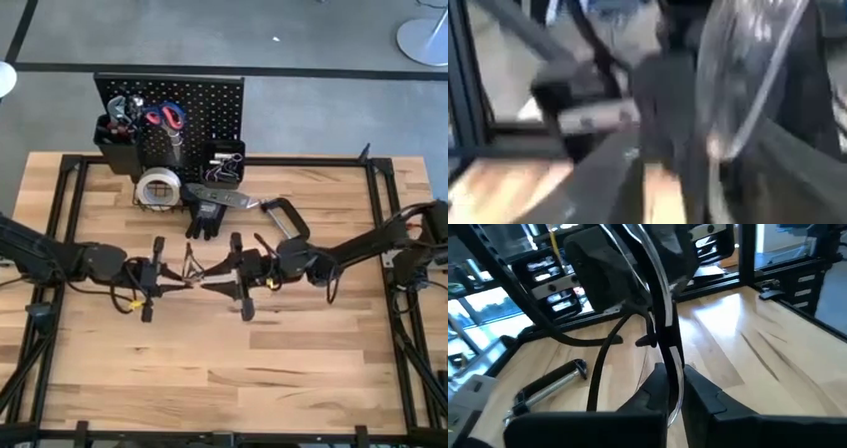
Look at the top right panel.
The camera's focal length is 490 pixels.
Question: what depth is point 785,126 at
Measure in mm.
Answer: 180

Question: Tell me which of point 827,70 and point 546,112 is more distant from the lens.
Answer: point 546,112

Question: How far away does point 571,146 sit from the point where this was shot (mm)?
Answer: 240

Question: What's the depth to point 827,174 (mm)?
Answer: 79

